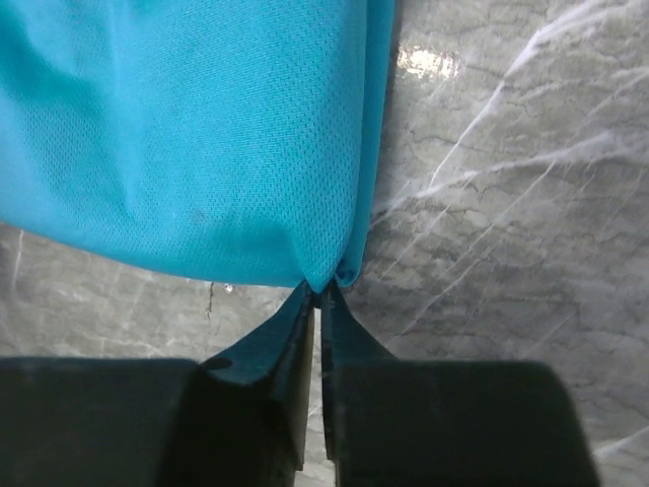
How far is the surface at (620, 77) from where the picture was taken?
That's 103 mm.

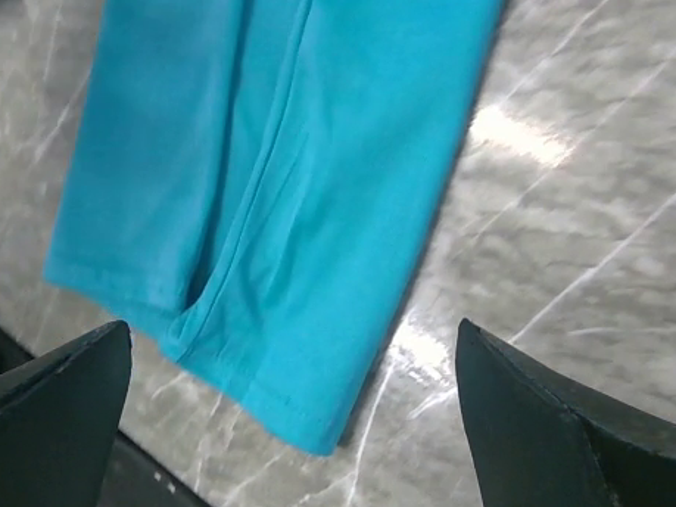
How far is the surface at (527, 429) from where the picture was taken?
That's 98 mm.

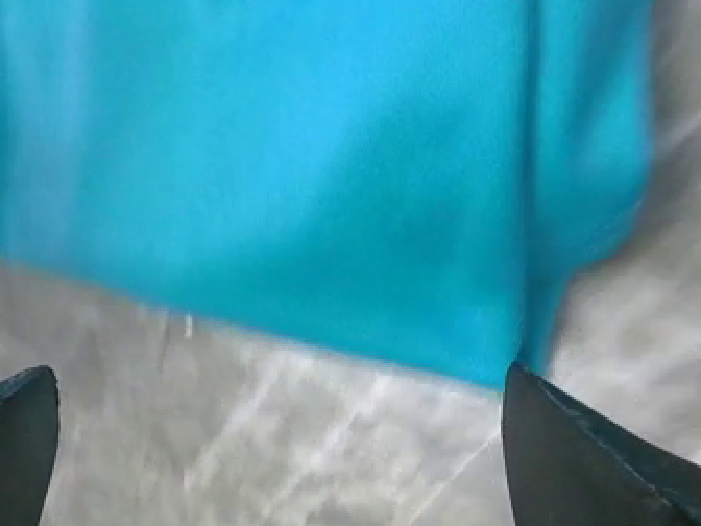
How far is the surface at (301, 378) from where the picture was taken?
That's 263 mm.

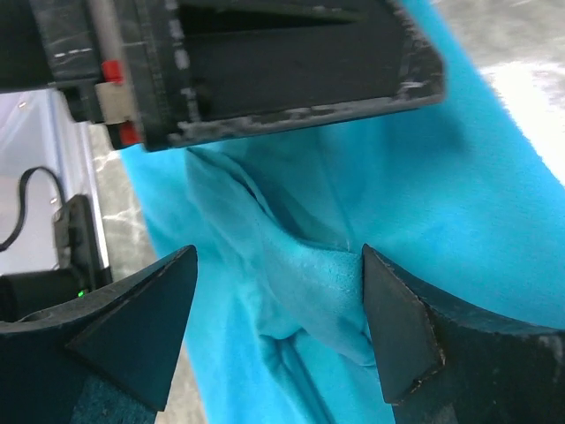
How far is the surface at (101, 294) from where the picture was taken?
That's 91 mm.

